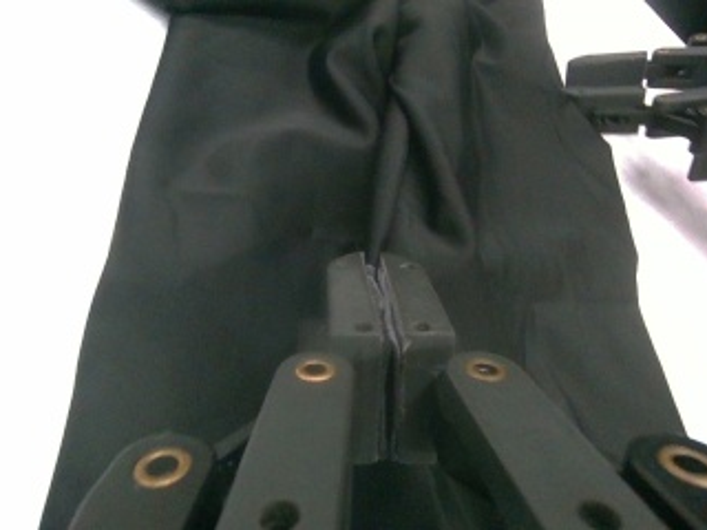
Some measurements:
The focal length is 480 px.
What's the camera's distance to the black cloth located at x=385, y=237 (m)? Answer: Approximately 0.168 meters
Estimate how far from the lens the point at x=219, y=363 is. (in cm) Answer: Approximately 11.2 centimeters
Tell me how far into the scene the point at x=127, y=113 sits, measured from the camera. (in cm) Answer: Approximately 15.0 centimeters
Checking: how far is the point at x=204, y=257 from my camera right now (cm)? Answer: Approximately 12.4 centimeters
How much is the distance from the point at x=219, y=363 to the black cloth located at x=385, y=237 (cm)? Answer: Approximately 7.8 centimeters
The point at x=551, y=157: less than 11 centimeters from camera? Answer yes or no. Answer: No
